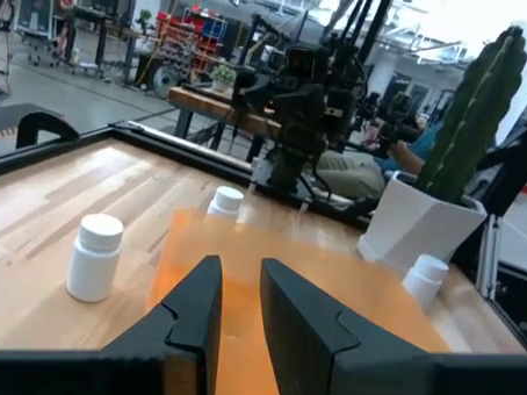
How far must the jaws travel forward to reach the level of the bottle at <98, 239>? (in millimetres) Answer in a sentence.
Counting only the direction the gripper points, the bottle at <98, 239> is ahead of the jaw tips by 184 mm.
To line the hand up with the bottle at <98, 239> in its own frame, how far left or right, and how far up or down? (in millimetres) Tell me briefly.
You'd move 103 mm to the left and 70 mm down.
